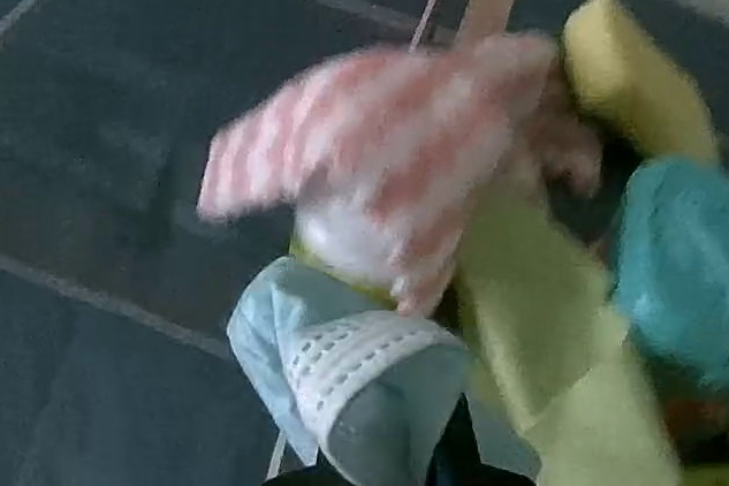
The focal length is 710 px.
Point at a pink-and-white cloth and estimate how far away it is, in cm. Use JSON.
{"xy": [386, 142], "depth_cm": 18.1}
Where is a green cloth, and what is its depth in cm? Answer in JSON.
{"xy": [539, 318], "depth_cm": 20.7}
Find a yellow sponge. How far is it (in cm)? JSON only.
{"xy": [622, 78], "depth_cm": 28.4}
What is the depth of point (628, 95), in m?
0.288
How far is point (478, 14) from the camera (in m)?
0.397
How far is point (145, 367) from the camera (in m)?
0.240
